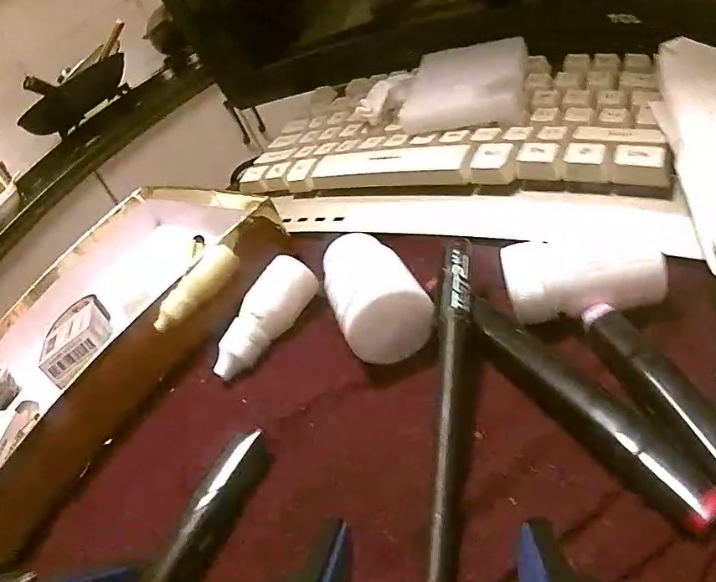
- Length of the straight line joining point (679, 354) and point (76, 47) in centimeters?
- 165.8 cm
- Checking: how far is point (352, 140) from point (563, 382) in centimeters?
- 22.4 cm
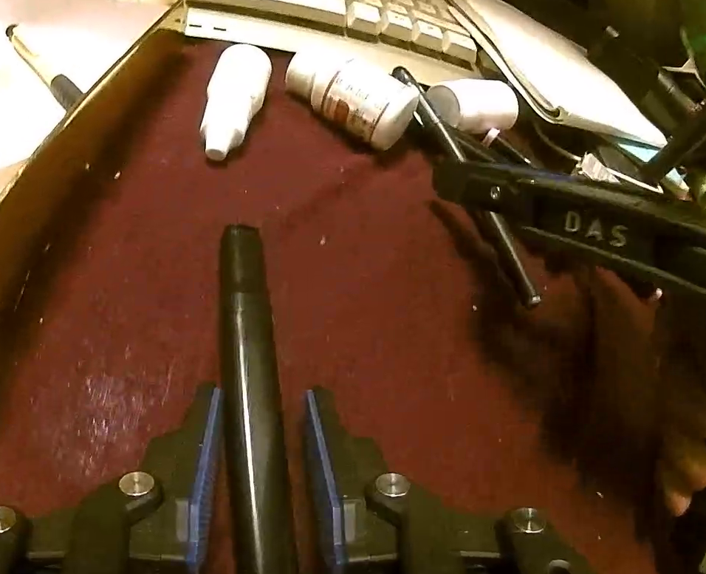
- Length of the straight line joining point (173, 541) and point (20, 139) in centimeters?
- 14.9 cm
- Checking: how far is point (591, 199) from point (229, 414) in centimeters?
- 11.7 cm
